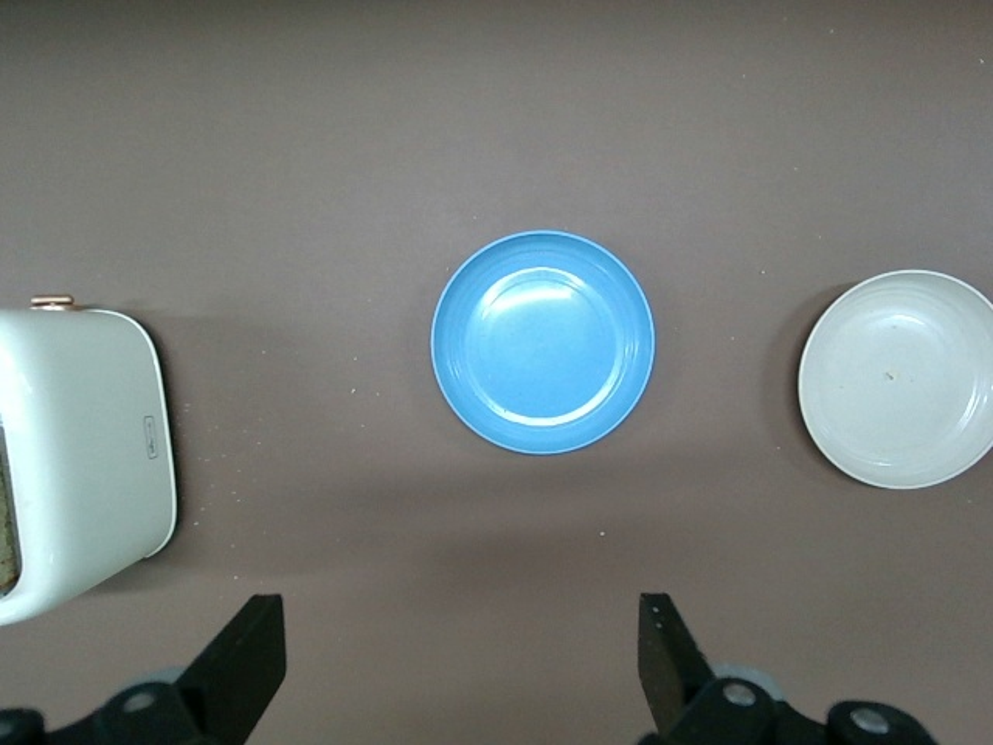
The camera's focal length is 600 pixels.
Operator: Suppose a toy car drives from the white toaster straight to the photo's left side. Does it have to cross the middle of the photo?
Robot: No
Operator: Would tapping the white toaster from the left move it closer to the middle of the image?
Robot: Yes
